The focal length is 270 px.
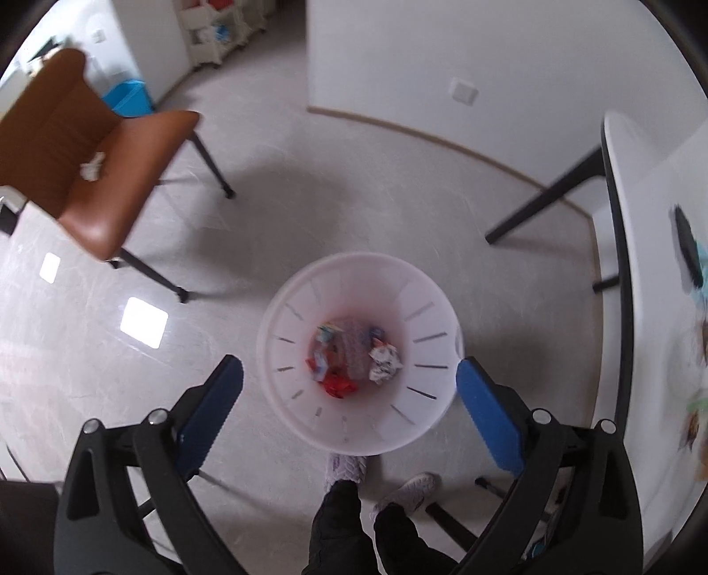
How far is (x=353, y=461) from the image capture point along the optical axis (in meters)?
0.699

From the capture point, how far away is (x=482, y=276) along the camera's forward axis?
95.1 centimetres

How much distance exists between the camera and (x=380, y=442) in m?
0.310

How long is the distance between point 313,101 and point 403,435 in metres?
1.328

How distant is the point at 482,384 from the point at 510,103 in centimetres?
119.3

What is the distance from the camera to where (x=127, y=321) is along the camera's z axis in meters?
0.801

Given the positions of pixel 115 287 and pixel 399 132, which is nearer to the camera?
pixel 115 287

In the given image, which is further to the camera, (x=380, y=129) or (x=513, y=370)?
(x=380, y=129)

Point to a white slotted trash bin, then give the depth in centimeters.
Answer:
(424, 305), 38.8 centimeters

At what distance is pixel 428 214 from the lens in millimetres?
1004

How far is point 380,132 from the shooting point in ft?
3.637

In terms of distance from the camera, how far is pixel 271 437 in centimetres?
75.4

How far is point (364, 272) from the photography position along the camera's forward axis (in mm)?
391

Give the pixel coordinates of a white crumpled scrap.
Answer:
(90, 166)

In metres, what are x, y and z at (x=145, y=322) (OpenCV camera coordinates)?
(-0.765, 0.129, 0.810)

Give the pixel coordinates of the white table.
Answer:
(655, 309)

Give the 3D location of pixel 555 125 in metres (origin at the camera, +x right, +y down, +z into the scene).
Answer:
(0.869, -0.686, 0.743)

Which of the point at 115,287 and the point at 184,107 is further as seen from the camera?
the point at 184,107

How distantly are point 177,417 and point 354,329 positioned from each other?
19.90 inches

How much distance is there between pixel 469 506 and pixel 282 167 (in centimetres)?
153.6
